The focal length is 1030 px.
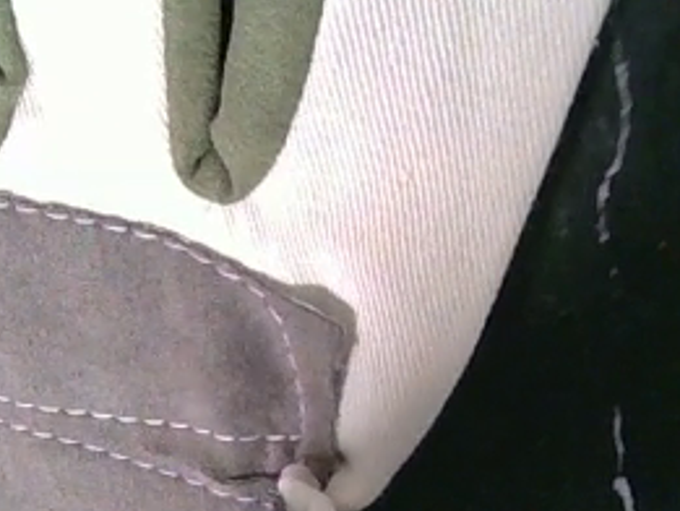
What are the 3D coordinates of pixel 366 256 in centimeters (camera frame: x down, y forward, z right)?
(0.0, 12.0, 0.3)

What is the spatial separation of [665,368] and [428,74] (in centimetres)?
4.5

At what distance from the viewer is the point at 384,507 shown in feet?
0.475

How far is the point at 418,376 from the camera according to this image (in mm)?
127

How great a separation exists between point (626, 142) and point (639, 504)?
48 mm

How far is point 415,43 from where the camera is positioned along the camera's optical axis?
107mm

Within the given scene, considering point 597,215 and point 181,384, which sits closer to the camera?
point 597,215

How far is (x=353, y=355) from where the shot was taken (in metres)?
0.127

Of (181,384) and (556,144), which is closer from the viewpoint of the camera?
(556,144)

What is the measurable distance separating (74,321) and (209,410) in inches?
0.90

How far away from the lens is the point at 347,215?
118mm

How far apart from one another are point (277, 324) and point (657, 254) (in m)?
0.047

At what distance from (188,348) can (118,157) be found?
26 mm

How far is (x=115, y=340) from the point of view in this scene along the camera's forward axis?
14.1 cm

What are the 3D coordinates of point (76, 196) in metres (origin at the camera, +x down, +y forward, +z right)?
(-0.007, 0.134, -0.034)

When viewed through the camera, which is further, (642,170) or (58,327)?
(58,327)

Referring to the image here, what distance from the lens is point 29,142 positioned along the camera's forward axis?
0.439 feet

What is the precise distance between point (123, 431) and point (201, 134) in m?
0.050

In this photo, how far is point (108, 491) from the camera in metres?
0.153

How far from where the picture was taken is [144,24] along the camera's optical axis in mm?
118

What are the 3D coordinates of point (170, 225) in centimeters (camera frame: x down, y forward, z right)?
(-0.4, 13.1, -2.1)
